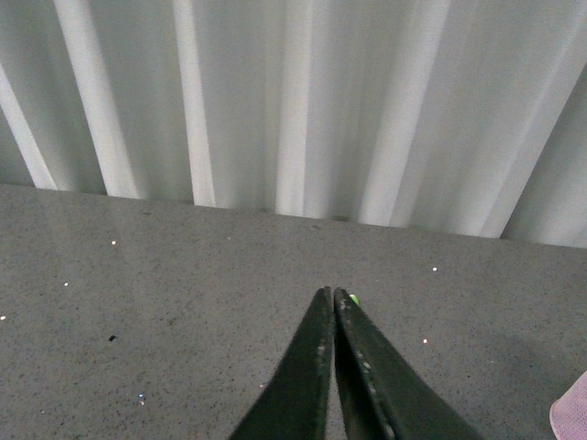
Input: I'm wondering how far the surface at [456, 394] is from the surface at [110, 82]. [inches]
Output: Approximately 23.8 inches
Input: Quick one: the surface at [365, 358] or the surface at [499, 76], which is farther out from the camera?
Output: The surface at [499, 76]
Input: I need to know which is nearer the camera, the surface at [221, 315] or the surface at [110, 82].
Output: The surface at [221, 315]
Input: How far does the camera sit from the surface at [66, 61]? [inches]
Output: Approximately 21.7 inches
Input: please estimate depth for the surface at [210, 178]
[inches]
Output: Approximately 23.5 inches
